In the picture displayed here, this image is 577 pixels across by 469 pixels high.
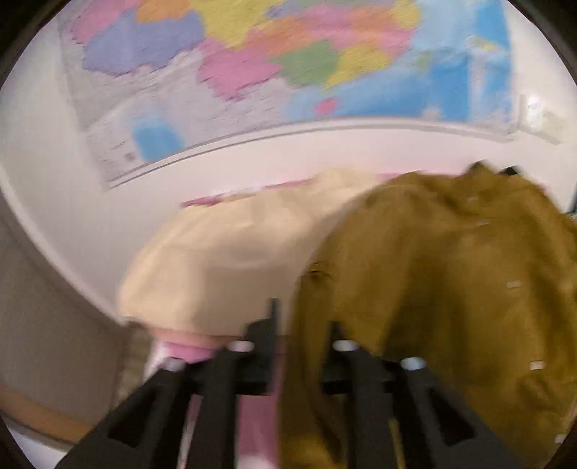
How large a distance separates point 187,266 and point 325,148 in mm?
287

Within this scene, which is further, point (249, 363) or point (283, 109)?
point (283, 109)

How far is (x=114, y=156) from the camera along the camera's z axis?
13.54 inches

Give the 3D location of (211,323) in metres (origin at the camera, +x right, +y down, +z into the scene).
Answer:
(-0.092, 0.091, 0.241)

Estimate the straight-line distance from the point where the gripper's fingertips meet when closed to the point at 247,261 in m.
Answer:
0.149

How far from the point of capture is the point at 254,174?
39.3cm

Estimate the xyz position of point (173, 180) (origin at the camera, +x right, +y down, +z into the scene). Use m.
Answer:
(-0.242, -0.138, 0.405)

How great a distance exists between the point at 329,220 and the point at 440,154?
0.278 metres

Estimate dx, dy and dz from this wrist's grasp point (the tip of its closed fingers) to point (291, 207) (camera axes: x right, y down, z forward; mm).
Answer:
(4, -89, 172)

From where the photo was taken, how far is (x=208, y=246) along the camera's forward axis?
303 millimetres

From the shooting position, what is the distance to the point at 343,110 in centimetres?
29.1

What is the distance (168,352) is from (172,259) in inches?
5.59

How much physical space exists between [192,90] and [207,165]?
14.9 centimetres

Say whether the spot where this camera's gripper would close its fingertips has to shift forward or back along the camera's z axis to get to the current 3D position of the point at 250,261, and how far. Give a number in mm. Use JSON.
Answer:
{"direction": "forward", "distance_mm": 139}

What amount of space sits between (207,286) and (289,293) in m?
0.109

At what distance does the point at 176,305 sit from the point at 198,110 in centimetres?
30.5

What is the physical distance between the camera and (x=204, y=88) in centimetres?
26.6

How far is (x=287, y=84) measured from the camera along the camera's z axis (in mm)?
265

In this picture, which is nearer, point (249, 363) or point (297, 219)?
point (249, 363)

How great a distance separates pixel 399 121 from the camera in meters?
0.290

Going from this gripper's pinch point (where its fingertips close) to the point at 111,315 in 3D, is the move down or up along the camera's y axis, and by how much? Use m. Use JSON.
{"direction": "down", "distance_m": 0.368}

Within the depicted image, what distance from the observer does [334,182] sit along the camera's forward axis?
31.8 cm

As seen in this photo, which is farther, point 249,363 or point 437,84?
point 437,84

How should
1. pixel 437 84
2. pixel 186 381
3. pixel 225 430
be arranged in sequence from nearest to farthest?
pixel 225 430
pixel 186 381
pixel 437 84

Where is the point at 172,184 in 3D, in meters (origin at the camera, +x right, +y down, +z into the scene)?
(-0.247, -0.131, 0.412)

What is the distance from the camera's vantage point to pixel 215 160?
372 millimetres

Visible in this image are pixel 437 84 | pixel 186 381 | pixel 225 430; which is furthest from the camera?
pixel 437 84
